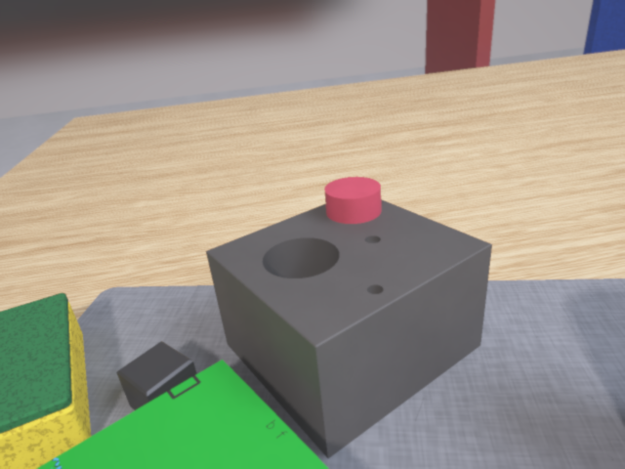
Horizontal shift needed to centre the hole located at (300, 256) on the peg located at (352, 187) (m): 0.06
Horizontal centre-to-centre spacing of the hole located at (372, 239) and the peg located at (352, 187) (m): 0.04
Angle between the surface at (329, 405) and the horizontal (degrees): 90
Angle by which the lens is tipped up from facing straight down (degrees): 62
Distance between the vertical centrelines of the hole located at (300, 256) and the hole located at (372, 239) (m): 0.04
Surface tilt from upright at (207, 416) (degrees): 90
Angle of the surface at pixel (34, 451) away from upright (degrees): 0
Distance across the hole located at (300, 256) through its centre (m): 0.04
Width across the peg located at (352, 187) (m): 0.04
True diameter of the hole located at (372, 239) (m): 0.01
